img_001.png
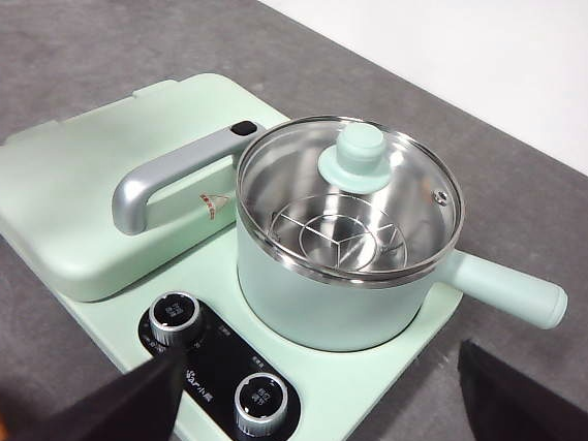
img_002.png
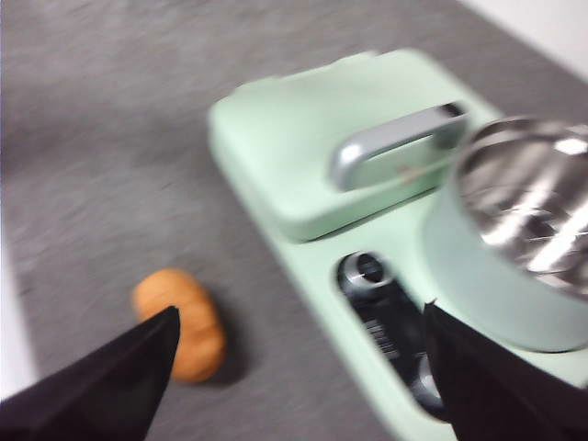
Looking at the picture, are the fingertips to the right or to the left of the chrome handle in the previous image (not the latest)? Right
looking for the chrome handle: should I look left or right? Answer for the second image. Right
